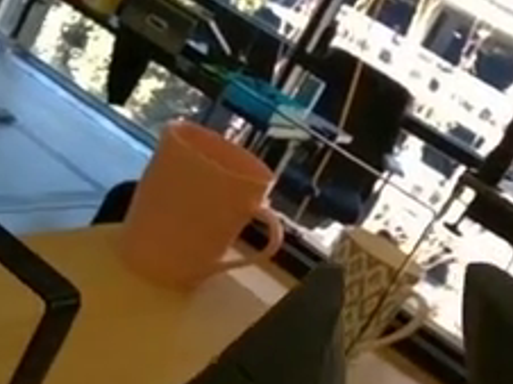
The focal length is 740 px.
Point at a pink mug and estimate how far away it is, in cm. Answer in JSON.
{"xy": [198, 201], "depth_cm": 50.9}
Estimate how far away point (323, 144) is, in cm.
273.7
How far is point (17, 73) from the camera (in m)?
3.70
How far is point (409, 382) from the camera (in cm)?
71.5
